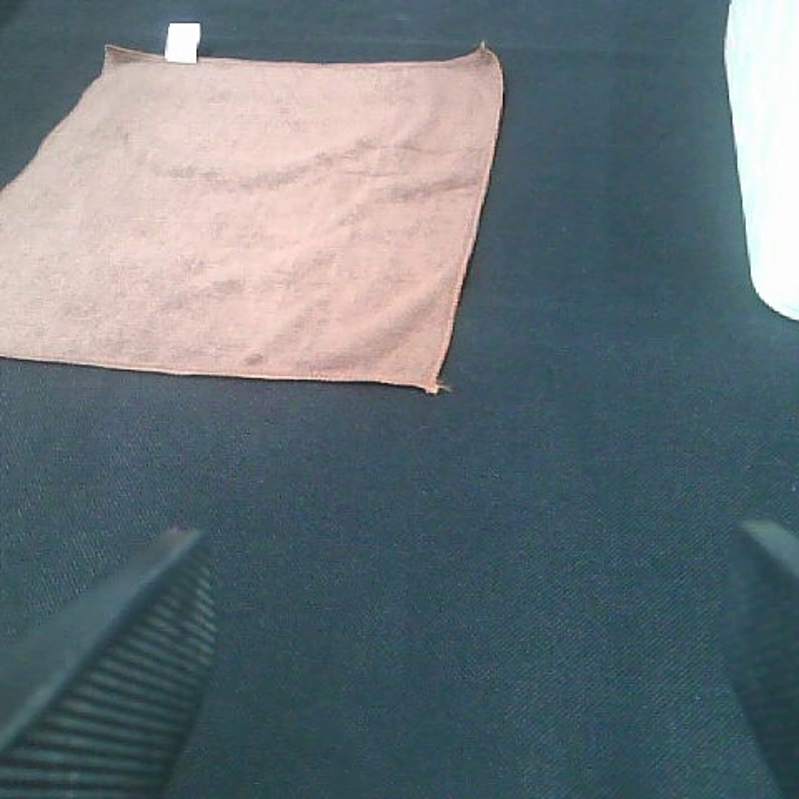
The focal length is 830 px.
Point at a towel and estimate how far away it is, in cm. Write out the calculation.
Pixel: (232, 217)
Edges: (6, 186), (477, 220)
Size in the image = √((477 − 6)² + (220 − 186)²) = 472 px
Actual size ≈ 33.2 cm
Distance = focal length × actual size / size in the image = 830 × 33.2 / 472 = 58.4 cm
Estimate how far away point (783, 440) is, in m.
0.42
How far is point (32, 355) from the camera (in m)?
0.49
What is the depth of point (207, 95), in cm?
64.9
